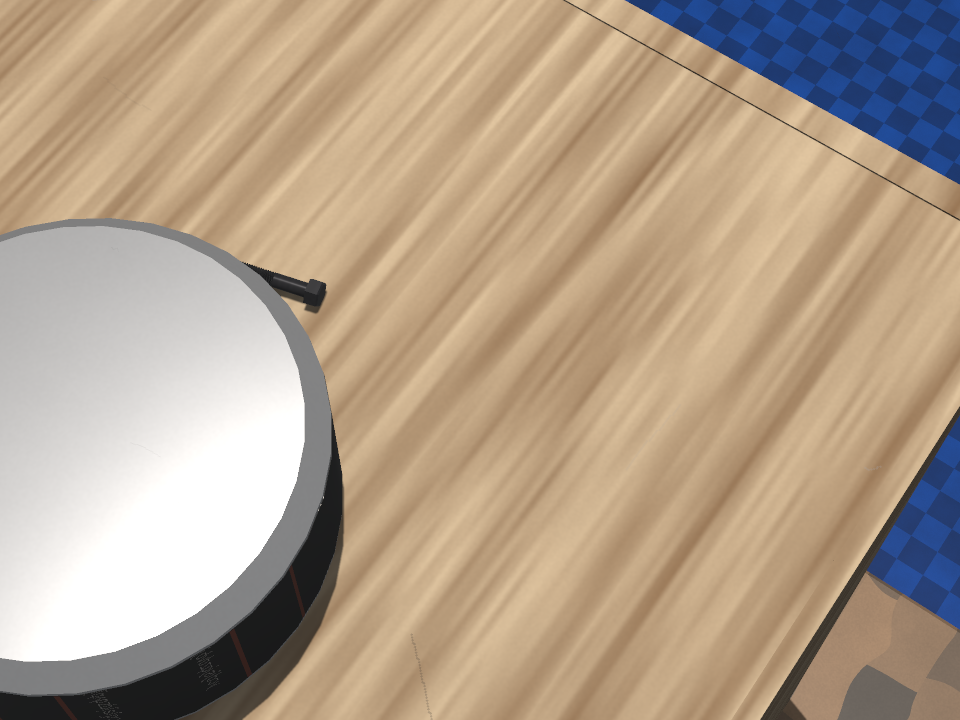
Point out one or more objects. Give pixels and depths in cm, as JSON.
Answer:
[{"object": "bolt", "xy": [294, 285], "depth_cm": 32.9}]

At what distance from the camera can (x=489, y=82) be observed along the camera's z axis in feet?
1.16

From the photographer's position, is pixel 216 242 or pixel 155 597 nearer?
pixel 155 597

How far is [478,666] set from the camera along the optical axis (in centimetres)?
30.0

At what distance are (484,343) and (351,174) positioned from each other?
0.05 metres

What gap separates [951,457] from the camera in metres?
1.49

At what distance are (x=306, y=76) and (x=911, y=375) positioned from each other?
0.13 meters

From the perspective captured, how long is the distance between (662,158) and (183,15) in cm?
10.4

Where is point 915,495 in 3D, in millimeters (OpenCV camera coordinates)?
(368, 114, 1470)

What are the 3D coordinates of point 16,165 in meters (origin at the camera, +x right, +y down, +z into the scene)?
(-0.092, -0.039, 0.345)

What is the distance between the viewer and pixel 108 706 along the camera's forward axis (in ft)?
0.90

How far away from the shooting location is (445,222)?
340 millimetres

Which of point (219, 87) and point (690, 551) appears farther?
point (219, 87)

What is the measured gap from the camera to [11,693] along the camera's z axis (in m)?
0.27

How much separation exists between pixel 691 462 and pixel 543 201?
61 millimetres

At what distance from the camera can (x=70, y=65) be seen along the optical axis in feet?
1.17

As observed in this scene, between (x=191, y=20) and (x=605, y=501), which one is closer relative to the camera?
(x=605, y=501)

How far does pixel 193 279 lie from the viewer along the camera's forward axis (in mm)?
294
